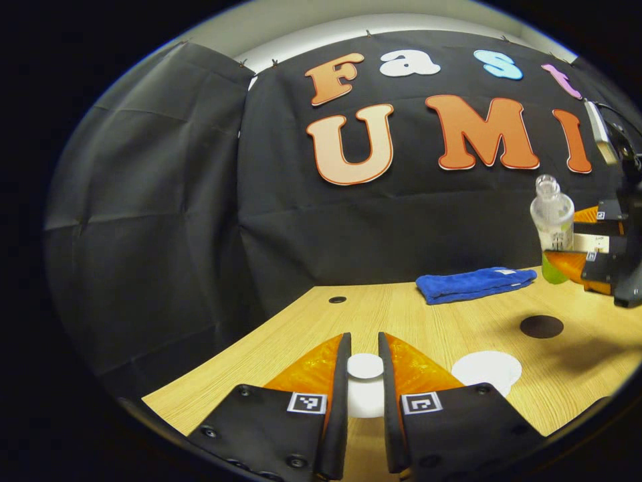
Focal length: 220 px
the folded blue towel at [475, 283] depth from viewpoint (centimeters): 49.7
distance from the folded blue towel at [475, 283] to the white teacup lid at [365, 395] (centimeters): 60.2
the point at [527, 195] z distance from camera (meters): 0.440
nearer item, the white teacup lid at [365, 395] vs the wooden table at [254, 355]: white teacup lid
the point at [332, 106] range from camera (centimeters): 66.9
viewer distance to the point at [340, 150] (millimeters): 693
